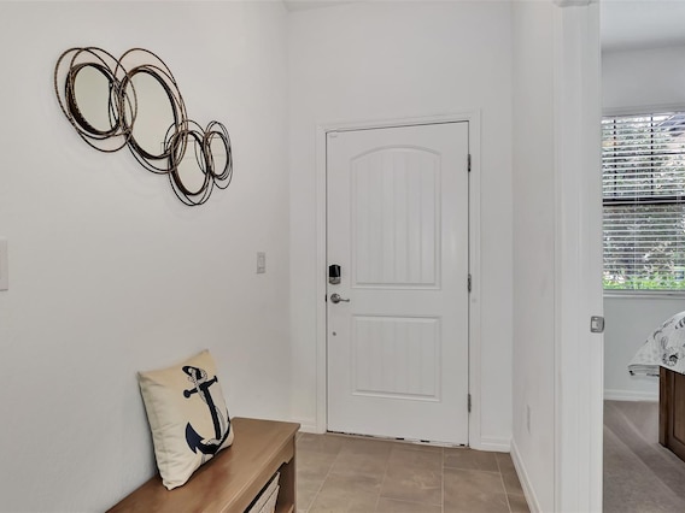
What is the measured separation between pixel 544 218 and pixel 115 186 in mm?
1649

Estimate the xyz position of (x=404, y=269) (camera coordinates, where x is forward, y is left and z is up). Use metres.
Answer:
(2.86, -0.39, -0.08)

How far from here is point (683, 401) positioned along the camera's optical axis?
2582 mm

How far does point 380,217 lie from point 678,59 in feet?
9.34

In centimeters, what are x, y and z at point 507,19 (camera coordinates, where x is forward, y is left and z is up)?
(273, -99, 143)

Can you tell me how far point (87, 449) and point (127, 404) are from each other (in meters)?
0.18

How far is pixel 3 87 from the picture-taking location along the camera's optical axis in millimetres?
1035

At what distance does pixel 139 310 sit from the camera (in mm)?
1500

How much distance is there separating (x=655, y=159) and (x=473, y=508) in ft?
10.3

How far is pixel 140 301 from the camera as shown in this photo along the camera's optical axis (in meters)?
1.51

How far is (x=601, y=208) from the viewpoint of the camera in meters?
1.64

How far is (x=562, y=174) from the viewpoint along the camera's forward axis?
1.65 metres

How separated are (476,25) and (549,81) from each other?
1.19m

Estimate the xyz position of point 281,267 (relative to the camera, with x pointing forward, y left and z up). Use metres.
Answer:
(2.85, 0.39, -0.07)

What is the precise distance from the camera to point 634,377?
3.67 metres

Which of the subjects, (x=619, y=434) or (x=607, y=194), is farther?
(x=607, y=194)

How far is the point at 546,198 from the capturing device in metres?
1.85

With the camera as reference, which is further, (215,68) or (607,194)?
(607,194)

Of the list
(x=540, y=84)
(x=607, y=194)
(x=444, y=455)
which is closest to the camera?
(x=540, y=84)

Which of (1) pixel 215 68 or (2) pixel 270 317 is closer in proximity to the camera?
(1) pixel 215 68

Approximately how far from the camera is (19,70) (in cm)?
108

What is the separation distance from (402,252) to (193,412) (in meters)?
1.71

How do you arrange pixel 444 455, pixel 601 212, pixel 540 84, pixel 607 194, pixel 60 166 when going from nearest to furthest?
pixel 60 166 < pixel 601 212 < pixel 540 84 < pixel 444 455 < pixel 607 194
